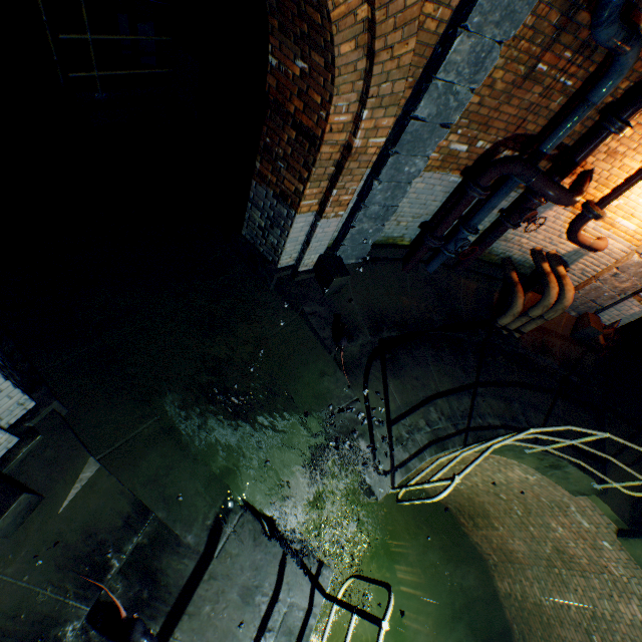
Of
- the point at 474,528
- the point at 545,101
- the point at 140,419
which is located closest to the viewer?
the point at 140,419

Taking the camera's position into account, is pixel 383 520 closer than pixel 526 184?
No

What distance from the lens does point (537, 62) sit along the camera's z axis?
139 inches

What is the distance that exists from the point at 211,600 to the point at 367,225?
187 inches

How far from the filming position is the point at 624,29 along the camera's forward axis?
3.04m

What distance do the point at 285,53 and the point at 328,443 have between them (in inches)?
180

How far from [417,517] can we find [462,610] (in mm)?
2731

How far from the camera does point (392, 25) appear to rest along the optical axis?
8.16ft

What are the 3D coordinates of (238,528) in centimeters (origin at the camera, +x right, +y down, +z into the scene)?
(-90, 226, 351)

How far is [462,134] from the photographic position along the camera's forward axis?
4.11 meters

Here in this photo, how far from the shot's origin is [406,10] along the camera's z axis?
95.9 inches

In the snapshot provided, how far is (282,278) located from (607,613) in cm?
944

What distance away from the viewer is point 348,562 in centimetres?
1338

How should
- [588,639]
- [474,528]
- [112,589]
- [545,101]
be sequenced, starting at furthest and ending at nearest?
[474,528] > [588,639] > [545,101] > [112,589]

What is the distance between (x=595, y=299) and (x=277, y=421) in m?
6.91

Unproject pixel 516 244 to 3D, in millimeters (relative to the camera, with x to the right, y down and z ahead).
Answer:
(3770, -1483, 6203)

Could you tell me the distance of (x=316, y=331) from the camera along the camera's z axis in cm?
496

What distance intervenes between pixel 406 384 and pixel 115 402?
4.04 m

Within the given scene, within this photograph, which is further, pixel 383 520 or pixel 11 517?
pixel 383 520

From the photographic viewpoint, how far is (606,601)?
661cm

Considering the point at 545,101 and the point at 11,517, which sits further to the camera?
the point at 545,101

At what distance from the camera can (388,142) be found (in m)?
3.69

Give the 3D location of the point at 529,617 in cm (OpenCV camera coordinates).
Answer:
(525, 748, 810)
